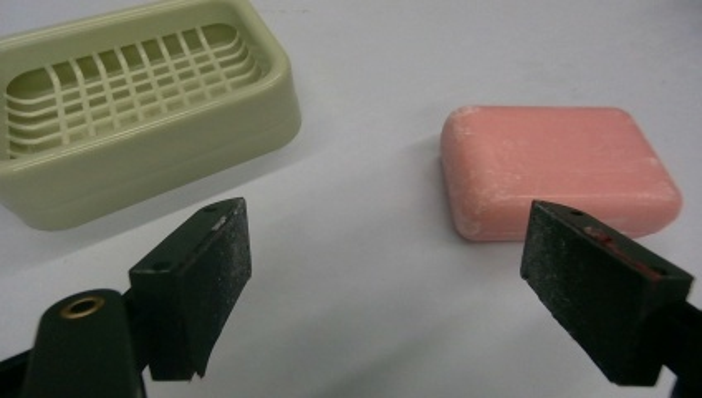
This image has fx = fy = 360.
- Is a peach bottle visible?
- no
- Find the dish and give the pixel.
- 141,106
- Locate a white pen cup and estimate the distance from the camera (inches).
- can't see any white pen cup
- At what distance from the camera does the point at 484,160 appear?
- 5.1 inches
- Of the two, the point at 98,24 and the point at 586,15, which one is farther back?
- the point at 586,15
